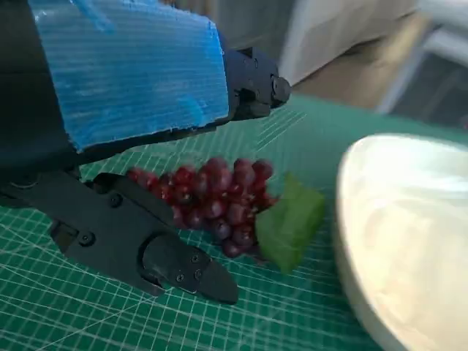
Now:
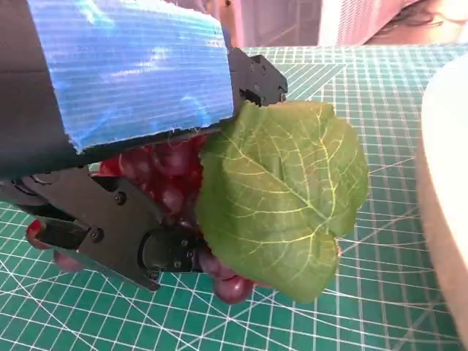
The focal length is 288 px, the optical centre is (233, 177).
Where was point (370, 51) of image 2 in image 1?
[319, 108]
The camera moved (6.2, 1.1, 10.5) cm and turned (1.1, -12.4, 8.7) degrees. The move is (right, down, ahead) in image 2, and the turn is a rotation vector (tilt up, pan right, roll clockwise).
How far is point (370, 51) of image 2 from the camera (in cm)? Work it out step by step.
Match in image 1: (319, 108)
Lens distortion: small
Corrected for the turn = (319, 108) rotated by (-1.1, 12.4, -8.7) degrees = (379, 90)
Parallax in y = 90 - 51 = 39 px
Pixels from centre = 90 - 177 = -87 px
Depth = (focal length · move down - pixels from centre · move ahead) / parallax = (288 · 1.1 - (-87) · 10.5) / 39 = (316.8 - (-913.5)) / 39 = 1230.3 / 39 = 31.5 cm
